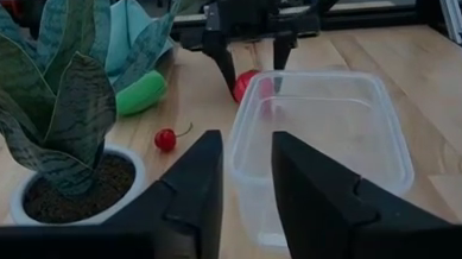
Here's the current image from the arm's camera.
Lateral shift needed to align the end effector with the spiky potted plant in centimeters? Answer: Left 10.2 centimetres.
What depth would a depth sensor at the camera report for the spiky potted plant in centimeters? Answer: 20.3 centimetres.
